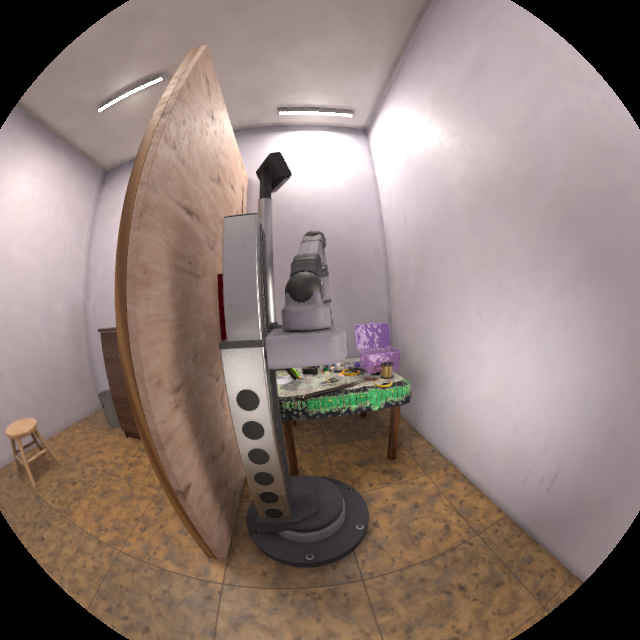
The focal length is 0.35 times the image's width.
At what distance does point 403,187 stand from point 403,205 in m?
0.124

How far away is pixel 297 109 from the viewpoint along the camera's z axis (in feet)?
4.084

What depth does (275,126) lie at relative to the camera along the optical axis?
4.761ft

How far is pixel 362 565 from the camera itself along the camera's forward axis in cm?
40.2

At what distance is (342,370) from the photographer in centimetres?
123.6

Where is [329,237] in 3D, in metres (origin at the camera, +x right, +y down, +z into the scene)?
(0.069, -0.601, 1.560)

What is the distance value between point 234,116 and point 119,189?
1.315 metres

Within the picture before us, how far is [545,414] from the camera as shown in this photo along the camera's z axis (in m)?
0.399

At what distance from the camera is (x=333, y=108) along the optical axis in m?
1.272

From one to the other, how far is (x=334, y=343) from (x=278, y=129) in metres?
2.012

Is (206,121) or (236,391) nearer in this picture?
(236,391)

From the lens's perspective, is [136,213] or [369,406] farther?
[369,406]

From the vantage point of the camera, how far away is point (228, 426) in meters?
0.840

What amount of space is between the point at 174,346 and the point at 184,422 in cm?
20.9

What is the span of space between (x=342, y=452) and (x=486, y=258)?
120.3 cm

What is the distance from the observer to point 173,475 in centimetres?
36.9

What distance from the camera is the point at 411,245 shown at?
1243mm

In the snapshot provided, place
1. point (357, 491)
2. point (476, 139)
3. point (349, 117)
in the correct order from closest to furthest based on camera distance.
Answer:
point (476, 139) < point (357, 491) < point (349, 117)

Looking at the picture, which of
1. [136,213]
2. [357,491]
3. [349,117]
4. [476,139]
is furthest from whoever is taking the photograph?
[349,117]

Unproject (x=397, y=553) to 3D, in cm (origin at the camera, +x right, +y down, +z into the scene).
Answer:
(26.1, 78.8, 42.7)

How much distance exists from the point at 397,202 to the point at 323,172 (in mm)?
659

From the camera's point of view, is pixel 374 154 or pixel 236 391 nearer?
pixel 236 391

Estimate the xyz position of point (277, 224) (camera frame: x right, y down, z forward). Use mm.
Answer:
(-309, -694, 1512)
